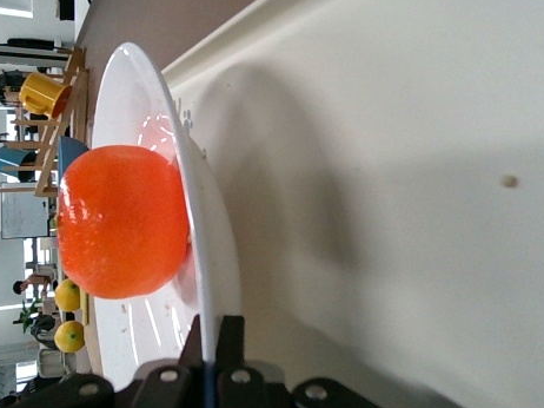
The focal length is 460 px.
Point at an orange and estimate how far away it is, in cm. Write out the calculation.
Position in the image: (123, 211)
Edge pixels: (123, 145), (123, 296)
Apparent size = 296 - 145 = 151 px
Actual size ≈ 6.7 cm
Depth = focal length × actual size / apparent size = 460 × 6.7 / 151 = 20.4 cm
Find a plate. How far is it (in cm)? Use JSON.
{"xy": [144, 329], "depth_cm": 27.7}
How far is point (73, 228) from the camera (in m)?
0.188
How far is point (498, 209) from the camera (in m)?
0.095
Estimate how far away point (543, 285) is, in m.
0.086
